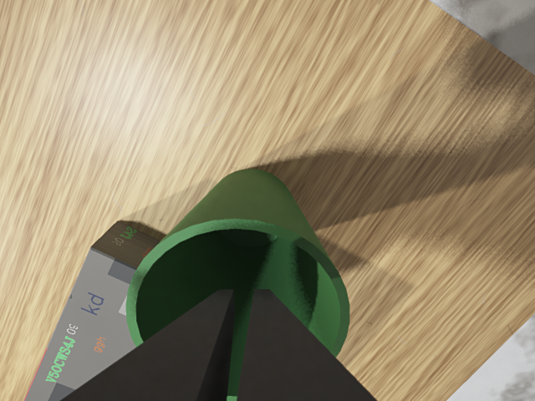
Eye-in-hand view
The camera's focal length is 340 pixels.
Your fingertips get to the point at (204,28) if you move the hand 2.4 cm to the left, 8.0 cm up and 9.7 cm forward.
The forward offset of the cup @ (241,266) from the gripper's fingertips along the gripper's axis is 7.5 cm.
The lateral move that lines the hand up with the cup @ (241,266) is 0.8 cm to the left.
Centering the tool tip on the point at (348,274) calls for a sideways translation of 5.4 cm to the right.
